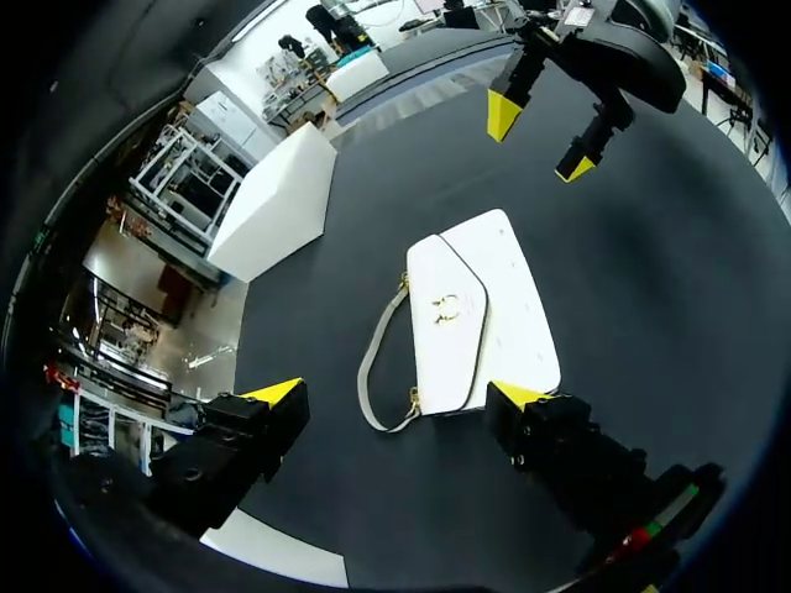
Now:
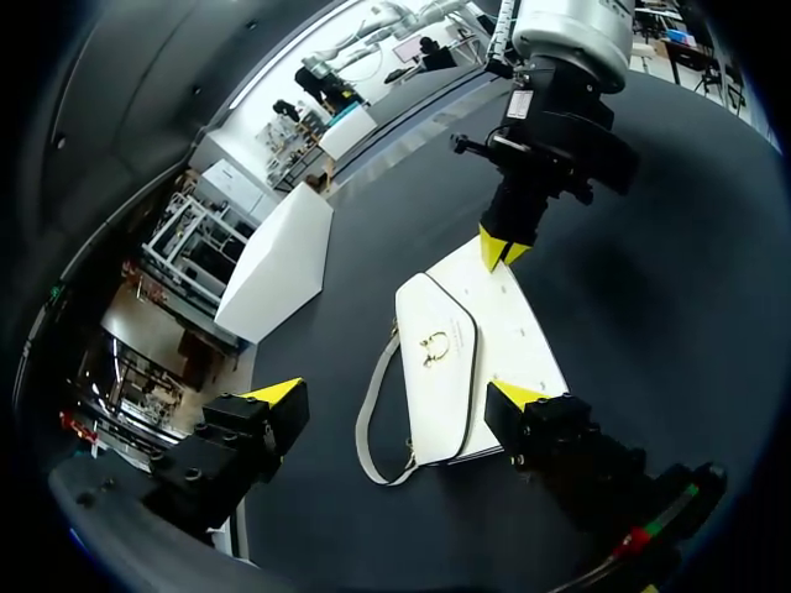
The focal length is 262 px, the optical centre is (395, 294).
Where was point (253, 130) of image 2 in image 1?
[254, 63]
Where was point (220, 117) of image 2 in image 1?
[221, 50]
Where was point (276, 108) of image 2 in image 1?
[281, 43]
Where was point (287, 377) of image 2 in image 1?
[282, 319]
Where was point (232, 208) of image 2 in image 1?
[224, 140]
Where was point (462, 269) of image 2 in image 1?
[477, 239]
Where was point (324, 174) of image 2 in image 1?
[322, 112]
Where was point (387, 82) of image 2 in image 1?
[402, 30]
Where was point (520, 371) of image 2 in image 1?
[522, 341]
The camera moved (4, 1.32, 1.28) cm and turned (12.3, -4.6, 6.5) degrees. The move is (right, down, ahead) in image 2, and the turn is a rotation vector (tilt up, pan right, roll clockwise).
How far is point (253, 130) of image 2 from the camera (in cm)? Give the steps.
Match in image 1: (254, 63)
Lens distortion: too large to triangulate
Depth ≈ 398.5 cm
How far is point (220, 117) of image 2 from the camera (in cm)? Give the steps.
Match in image 1: (221, 50)
Lens distortion: too large to triangulate
Depth ≈ 346.1 cm
